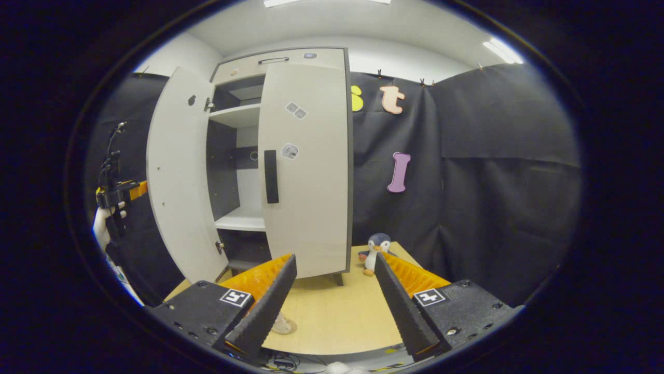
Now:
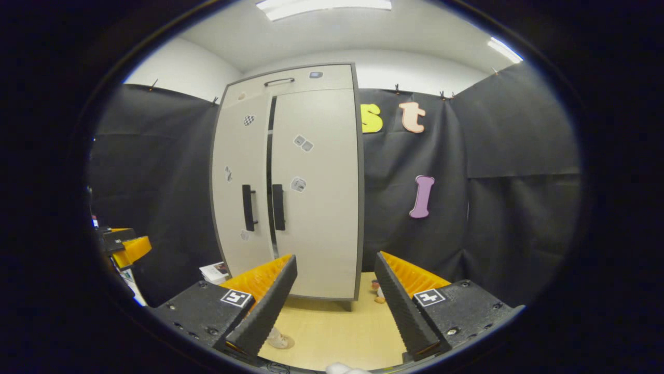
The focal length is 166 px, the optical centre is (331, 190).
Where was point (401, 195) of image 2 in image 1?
[379, 170]
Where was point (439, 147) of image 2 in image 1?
[416, 128]
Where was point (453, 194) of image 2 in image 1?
[429, 172]
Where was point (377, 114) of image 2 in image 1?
[359, 95]
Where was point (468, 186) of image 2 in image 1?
[442, 164]
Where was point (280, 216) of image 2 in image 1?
[274, 186]
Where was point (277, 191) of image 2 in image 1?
[270, 161]
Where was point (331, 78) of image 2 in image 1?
[324, 59]
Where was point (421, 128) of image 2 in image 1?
[399, 109]
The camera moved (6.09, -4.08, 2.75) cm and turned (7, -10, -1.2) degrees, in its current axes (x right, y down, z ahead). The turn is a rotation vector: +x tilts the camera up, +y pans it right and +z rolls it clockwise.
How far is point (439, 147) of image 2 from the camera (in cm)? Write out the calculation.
In image 1: (416, 128)
Lens distortion: too large to triangulate
Estimated depth ≈ 87.7 cm
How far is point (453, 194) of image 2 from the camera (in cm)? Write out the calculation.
In image 1: (429, 172)
Lens distortion: too large to triangulate
Estimated depth ≈ 87.3 cm
